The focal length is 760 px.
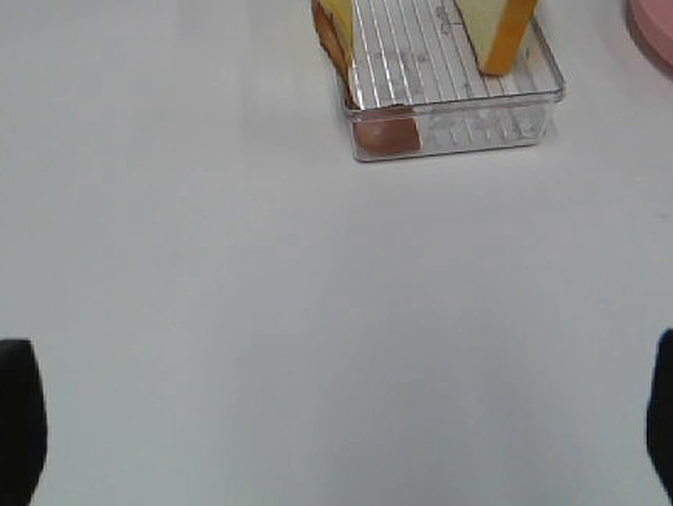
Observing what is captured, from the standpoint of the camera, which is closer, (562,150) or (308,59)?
(562,150)

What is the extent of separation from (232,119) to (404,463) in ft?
0.825

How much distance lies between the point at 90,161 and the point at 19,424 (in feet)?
1.288

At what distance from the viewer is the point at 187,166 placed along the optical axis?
479 mm

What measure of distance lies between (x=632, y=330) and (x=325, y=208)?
0.183 meters

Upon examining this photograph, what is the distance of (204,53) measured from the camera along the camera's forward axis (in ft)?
1.780

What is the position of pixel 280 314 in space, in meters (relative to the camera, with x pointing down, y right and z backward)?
(0.033, -0.030, -0.415)

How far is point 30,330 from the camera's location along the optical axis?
413 millimetres

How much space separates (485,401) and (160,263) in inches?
7.58

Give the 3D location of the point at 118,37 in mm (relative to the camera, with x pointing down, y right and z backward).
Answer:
(-158, -160, -553)

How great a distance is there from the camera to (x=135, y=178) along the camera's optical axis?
47.3 centimetres

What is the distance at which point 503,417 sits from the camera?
14.91 inches

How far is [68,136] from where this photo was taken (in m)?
0.495

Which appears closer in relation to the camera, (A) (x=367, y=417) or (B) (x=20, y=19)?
(A) (x=367, y=417)

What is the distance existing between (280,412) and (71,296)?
136 millimetres

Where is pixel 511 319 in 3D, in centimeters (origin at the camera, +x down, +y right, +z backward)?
(3.5, 9.3, -41.0)

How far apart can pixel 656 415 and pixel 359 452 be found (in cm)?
26.0

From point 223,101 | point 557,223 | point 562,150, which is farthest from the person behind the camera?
point 223,101

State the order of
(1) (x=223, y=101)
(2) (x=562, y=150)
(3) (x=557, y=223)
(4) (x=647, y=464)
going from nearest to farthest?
(4) (x=647, y=464)
(3) (x=557, y=223)
(2) (x=562, y=150)
(1) (x=223, y=101)

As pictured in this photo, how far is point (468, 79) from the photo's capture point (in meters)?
0.520

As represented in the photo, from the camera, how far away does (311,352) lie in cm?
40.2

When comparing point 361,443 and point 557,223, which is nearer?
point 361,443

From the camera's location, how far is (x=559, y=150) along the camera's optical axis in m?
0.481
